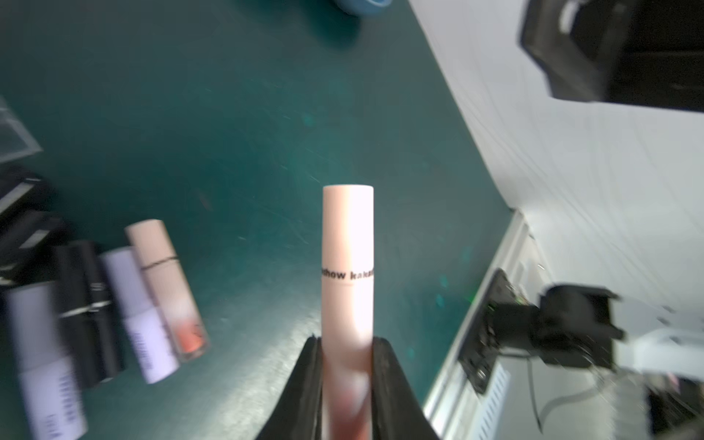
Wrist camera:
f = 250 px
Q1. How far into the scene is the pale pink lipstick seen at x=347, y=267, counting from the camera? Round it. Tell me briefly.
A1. I'd say 3 in.

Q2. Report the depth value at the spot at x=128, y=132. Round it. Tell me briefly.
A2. The camera is 7 in from the spot at x=128, y=132.

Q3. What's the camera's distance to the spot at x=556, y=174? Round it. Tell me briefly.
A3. Depth: 20 in.

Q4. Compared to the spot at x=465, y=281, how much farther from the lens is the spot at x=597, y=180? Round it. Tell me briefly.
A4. It's 3 in deeper.

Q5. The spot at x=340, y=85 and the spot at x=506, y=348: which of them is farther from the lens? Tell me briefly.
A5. The spot at x=506, y=348, by depth.

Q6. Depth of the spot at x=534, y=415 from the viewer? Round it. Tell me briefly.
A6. It's roughly 17 in from the lens.

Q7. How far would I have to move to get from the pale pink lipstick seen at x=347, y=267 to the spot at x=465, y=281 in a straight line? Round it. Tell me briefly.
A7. I get 15 in.

